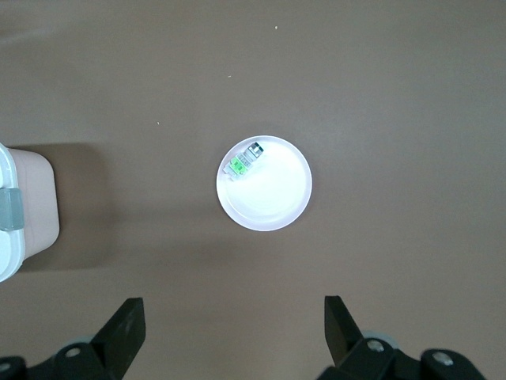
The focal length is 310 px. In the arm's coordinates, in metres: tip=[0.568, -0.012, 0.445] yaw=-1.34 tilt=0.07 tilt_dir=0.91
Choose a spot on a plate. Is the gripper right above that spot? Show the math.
Plate: at (264, 201)
Going straight down, the gripper lands at: (256, 206)
Gap right in the picture ≈ 0.016 m
Gap up in the picture ≈ 0.011 m
Picture right, in the arm's axes = (cos(yaw), sin(yaw)) = (cos(-1.34), sin(-1.34)) = (0.229, -0.973)
Picture up, in the arm's axes = (-sin(yaw), cos(yaw)) = (0.973, 0.229)
Move = gap right × picture right + gap up × picture up = 0.016 × (0.229, -0.973) + 0.011 × (0.973, 0.229) = (0.014, -0.013) m
Goal = tip + move = (0.568, -0.012) + (0.014, -0.013) = (0.582, -0.025) m
Distance to move = √(0.014² + (-0.013)²) = 0.019 m
Lined up (within 0.02 m)? 0.019 < 0.02, so yes
